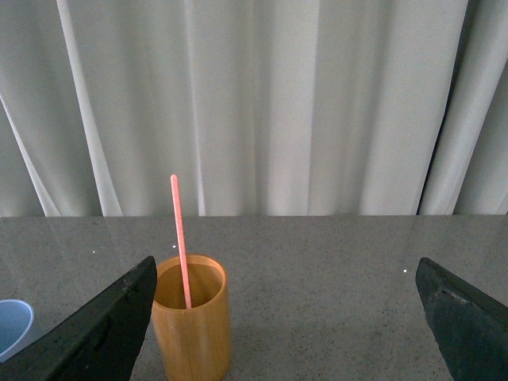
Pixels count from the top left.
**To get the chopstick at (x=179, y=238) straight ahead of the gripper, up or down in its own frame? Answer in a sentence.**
For pointing at the chopstick at (x=179, y=238), the required vertical shift in the end effector's frame is down.

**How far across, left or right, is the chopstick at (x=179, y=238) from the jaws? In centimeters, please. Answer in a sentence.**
Centering the tool tip on the chopstick at (x=179, y=238) calls for a sideways translation of 8.9 centimeters to the left.

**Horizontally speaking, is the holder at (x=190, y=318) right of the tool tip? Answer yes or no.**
no

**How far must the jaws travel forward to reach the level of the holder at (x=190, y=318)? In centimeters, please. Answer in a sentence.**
The gripper's remaining advance to be level with the holder at (x=190, y=318) is 11.9 centimeters.

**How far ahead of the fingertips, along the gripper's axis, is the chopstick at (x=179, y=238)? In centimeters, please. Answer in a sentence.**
The forward offset of the chopstick at (x=179, y=238) from the gripper's fingertips along the gripper's pointing direction is 19.7 centimeters.

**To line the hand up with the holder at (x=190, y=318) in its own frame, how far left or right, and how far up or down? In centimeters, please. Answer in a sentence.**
To line the gripper up with the holder at (x=190, y=318) in its own frame, it should move 6.7 centimeters to the left and 17.6 centimeters down.

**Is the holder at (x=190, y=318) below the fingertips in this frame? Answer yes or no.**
Yes.

